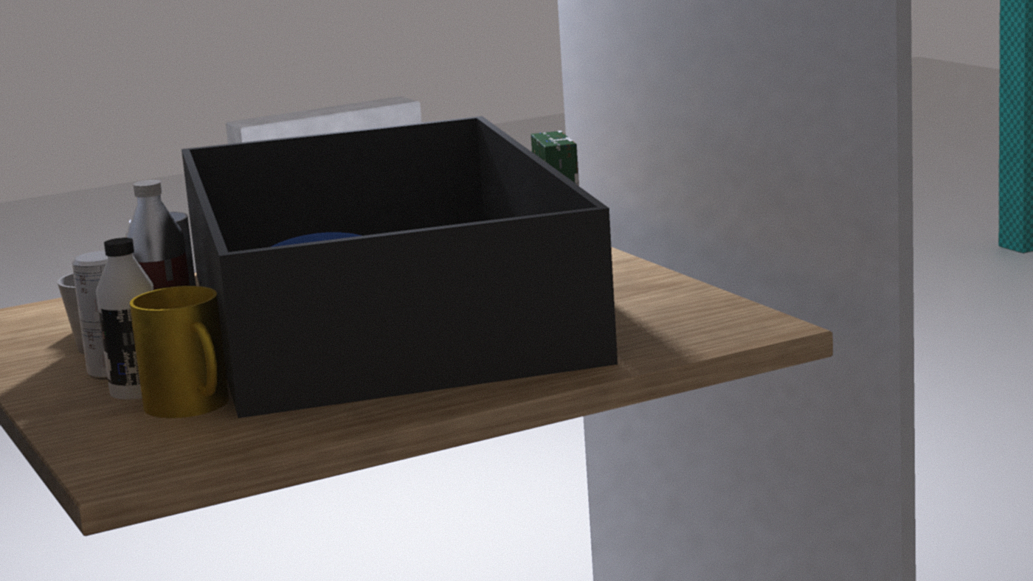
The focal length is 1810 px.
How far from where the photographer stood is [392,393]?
6.102 feet

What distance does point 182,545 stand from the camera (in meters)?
3.331

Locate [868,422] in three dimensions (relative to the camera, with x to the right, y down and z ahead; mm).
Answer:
(406, 152, 2087)

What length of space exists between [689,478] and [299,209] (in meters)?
0.646

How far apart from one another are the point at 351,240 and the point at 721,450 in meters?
0.777

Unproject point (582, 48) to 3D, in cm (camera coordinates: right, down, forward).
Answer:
(9.2, -33.9, 253.7)

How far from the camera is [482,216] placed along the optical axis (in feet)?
8.052

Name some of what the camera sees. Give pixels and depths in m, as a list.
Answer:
- bottle (117,315): 1.885 m

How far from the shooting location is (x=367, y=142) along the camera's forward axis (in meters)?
2.391

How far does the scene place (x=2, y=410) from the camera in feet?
6.271

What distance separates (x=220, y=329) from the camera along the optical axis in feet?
6.346

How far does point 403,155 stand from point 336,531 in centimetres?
114.2

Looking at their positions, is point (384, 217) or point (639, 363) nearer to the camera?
point (639, 363)

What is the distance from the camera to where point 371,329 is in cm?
183.7

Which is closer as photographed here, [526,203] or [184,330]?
[184,330]

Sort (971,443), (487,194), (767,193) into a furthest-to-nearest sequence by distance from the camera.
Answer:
(971,443) > (487,194) > (767,193)

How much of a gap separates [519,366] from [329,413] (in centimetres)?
20.7

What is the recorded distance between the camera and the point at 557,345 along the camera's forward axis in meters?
1.890
